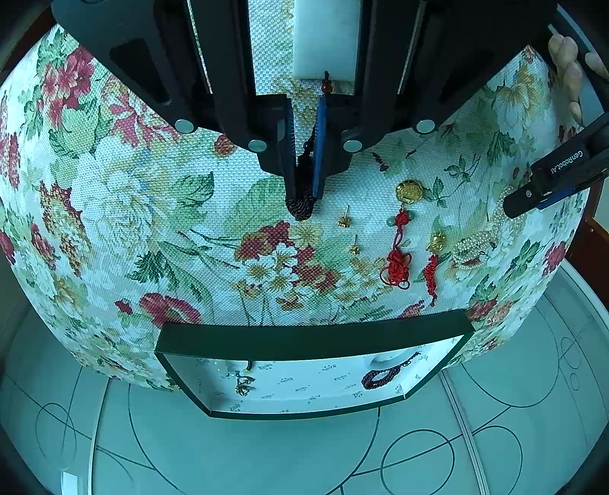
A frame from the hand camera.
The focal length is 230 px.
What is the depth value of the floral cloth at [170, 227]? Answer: 137 millimeters
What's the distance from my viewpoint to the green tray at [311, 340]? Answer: 193 millimeters
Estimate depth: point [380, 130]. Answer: 68 millimeters
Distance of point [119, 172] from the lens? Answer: 109 millimeters
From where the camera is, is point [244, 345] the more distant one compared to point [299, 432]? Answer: Nope
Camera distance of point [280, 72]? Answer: 94 millimeters
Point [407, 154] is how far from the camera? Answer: 126 millimeters
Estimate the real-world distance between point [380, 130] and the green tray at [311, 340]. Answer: 173 millimeters
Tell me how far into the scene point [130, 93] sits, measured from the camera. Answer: 83 millimeters
